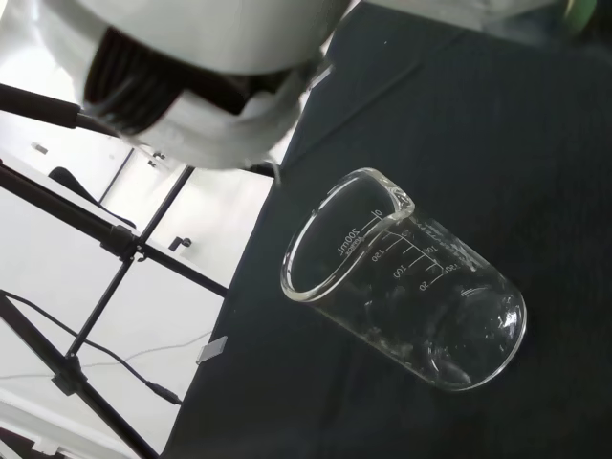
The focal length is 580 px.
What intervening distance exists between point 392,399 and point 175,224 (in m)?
3.67

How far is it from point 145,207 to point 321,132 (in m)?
4.11

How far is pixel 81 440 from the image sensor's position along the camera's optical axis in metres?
1.50

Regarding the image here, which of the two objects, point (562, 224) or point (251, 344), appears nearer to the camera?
point (562, 224)

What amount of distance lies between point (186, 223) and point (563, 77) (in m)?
3.40

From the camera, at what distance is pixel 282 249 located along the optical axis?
0.55 metres

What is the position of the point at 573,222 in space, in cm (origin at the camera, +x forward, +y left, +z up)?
(28.0, -12.6, 0.4)

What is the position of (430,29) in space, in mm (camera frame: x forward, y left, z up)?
(573, -119, 197)

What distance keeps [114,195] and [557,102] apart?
4488mm

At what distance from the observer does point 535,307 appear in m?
0.27

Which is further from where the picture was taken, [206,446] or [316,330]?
[206,446]

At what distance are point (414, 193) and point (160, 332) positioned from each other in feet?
4.68

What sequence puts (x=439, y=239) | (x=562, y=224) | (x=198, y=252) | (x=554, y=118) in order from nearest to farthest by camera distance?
1. (x=439, y=239)
2. (x=562, y=224)
3. (x=554, y=118)
4. (x=198, y=252)

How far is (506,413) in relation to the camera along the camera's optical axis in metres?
0.25

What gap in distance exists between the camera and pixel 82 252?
1.53 meters

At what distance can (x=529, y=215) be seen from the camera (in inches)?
12.06

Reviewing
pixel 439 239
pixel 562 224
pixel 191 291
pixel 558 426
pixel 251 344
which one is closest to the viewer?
pixel 558 426

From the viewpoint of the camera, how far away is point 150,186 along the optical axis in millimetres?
4615

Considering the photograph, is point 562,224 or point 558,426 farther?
point 562,224

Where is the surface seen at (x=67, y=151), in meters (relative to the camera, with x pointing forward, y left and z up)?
(4.444, 1.820, 0.597)

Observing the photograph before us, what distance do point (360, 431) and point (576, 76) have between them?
238 millimetres

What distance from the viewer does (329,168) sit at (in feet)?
1.88

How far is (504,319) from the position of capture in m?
0.26
